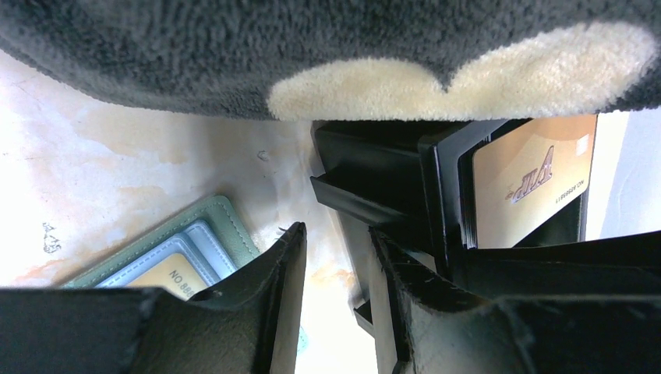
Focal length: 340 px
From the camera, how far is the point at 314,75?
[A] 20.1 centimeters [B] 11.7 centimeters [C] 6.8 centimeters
[C] 6.8 centimeters

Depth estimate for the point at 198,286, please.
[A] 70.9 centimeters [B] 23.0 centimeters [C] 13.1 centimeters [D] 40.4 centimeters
[C] 13.1 centimeters

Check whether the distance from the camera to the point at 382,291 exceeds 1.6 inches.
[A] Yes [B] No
[A] Yes

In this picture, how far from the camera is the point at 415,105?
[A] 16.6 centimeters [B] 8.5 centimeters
[B] 8.5 centimeters

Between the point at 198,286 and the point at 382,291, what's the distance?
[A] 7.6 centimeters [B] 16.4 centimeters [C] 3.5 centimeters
[A] 7.6 centimeters

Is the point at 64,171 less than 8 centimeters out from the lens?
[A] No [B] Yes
[A] No

